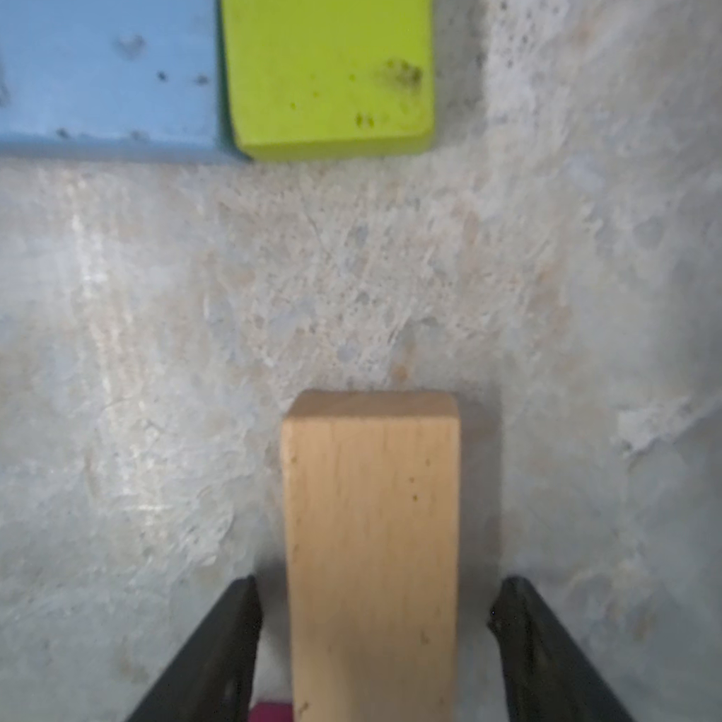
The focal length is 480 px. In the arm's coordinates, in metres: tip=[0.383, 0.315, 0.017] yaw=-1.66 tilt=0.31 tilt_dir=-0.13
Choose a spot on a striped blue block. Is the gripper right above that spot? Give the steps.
Striped blue block: pixel (3, 35)
Spot straight below the gripper: (390, 606)
Error right in the picture ≈ -0.059 m
Error up in the picture ≈ 0.094 m
Picture right, in the arm's axes = (cos(yaw), sin(yaw)) = (cos(-1.66), sin(-1.66)) = (-0.089, -0.996)
Picture up, in the arm's axes = (-sin(yaw), cos(yaw)) = (0.996, -0.089)
Move = error right * picture right + error up * picture up = -0.059 * (-0.089, -0.996) + 0.094 * (0.996, -0.089) = (0.099, 0.050) m
Target = tip + move = (0.383, 0.315) + (0.099, 0.050) = (0.482, 0.365) m
Distance to move = sqrt(0.099^2 + 0.050^2) = 0.111 m
Lined up (within 0.02 m)? 0.111 >= 0.02, so no
